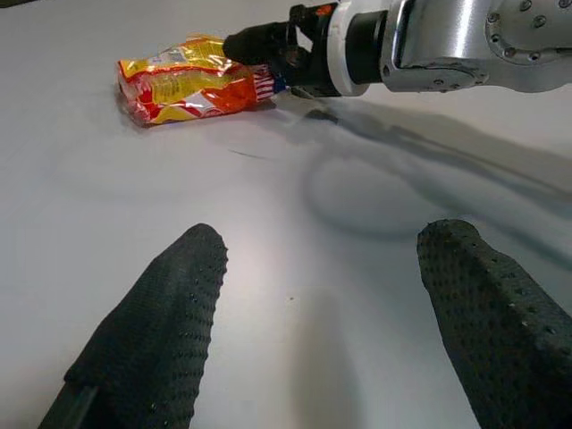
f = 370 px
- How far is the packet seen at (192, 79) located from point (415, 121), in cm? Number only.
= 16.8
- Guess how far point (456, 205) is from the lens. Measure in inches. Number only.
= 8.0
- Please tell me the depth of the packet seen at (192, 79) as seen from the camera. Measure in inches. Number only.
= 10.4
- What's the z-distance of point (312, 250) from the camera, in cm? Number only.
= 17.3
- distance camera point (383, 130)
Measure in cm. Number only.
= 25.9
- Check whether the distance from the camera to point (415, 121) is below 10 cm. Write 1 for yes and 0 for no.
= 0
